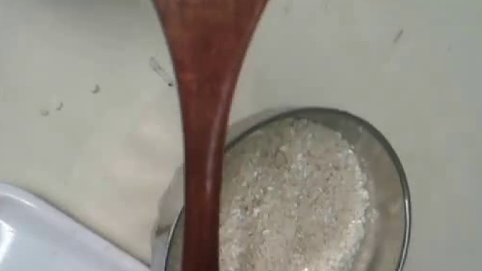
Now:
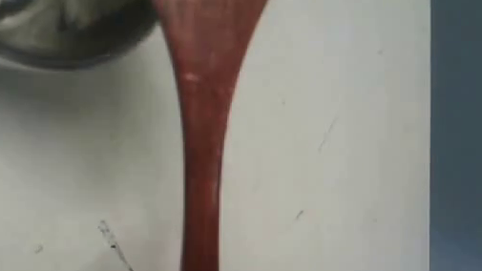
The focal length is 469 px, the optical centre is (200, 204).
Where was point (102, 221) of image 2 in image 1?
[152, 58]
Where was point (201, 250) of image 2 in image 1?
moved
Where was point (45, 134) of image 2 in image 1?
out of view
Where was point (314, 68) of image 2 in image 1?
out of view
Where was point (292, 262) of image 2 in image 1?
[402, 98]
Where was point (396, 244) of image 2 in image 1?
out of view
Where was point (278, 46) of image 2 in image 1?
out of view
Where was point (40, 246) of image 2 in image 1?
[97, 86]
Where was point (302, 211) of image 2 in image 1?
[398, 33]
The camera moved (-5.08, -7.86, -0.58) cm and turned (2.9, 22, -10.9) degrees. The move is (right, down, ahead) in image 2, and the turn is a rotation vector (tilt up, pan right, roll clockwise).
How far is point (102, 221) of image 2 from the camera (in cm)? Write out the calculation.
Same point in image 1: (152, 58)
Lens distortion: small
Corrected for the turn = (152, 58) rotated by (-2.9, -22, 10.9) degrees = (-13, 44)
Disparity in y = 44 - 221 = -177 px
Pixels from centre = 44 - 204 = -160 px
Depth = (focal length * move down - pixels from centre * move ahead) / disparity = (469 * (-7.86) - (-160) * (-0.58)) / (-177) = (-3686.34 - 92.8) / (-177) = -3779.14 / (-177) = 21.4 cm
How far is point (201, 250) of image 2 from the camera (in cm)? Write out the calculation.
Same point in image 1: it moved, so can't triangulate
Depth by eye ≈ 9.9 cm
